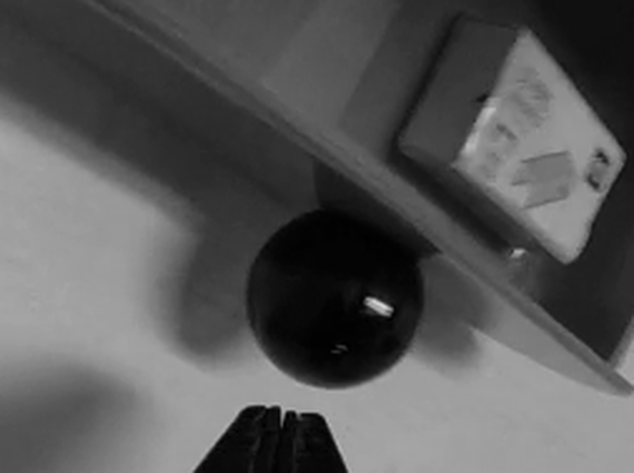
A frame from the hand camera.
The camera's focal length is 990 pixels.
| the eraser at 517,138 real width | 3.3cm |
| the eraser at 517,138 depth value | 19.1cm |
